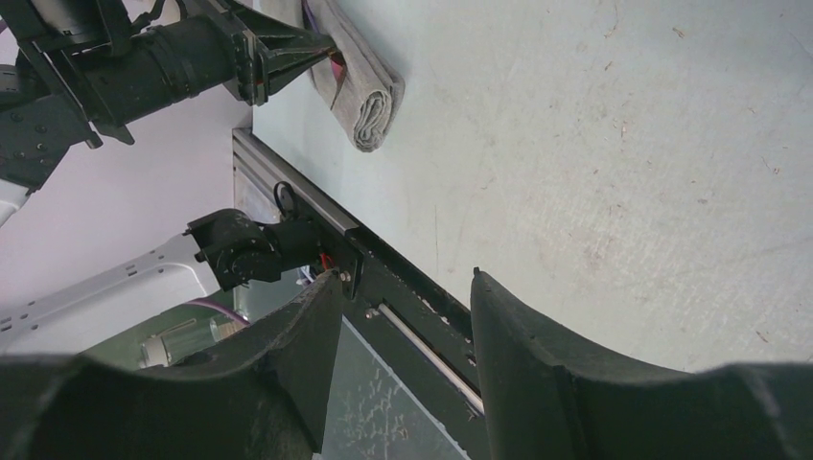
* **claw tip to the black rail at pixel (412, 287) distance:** 28.6 cm
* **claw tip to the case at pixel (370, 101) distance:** 25.7 cm
